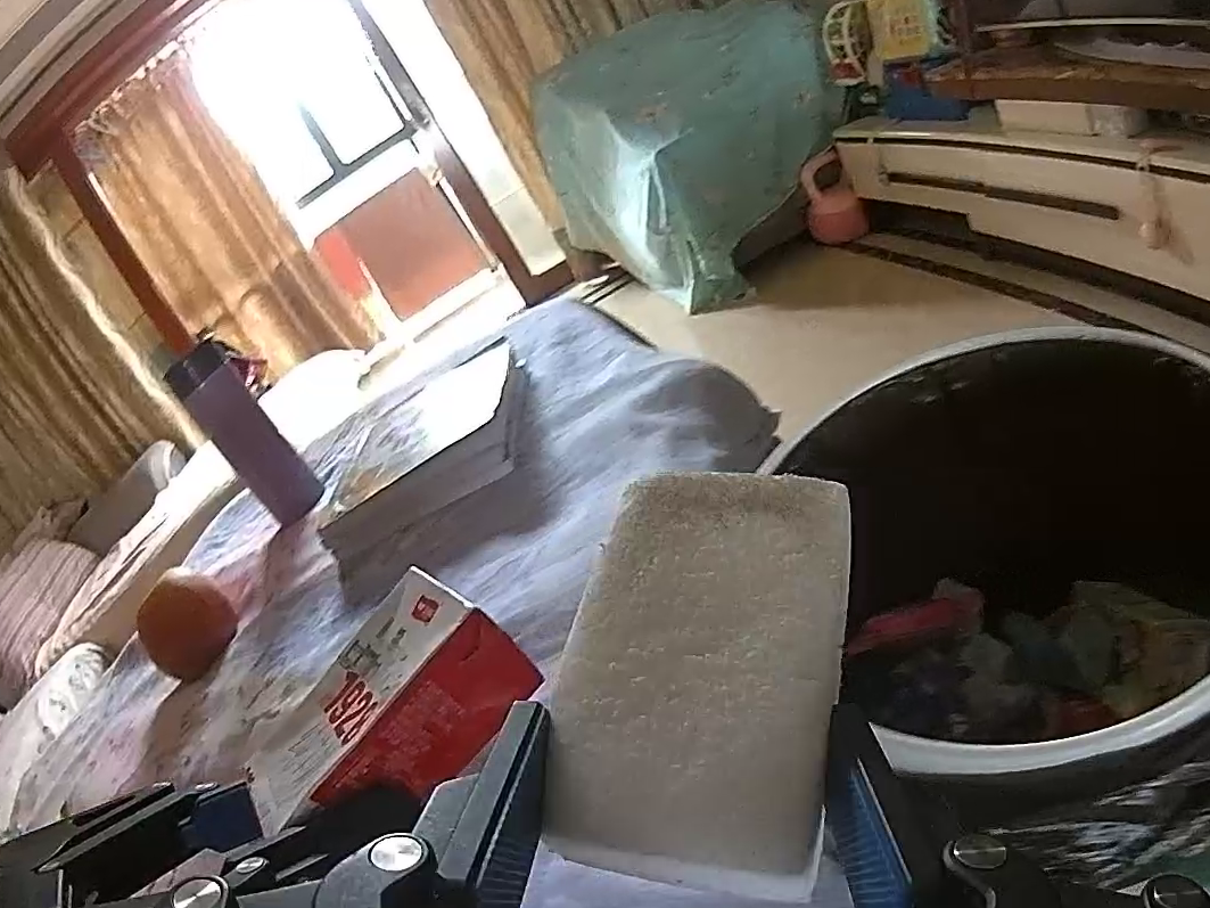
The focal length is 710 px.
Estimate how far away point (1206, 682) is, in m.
0.14
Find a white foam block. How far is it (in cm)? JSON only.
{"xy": [700, 669], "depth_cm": 11.1}
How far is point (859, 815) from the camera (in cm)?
8.7
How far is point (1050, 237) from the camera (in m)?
1.23
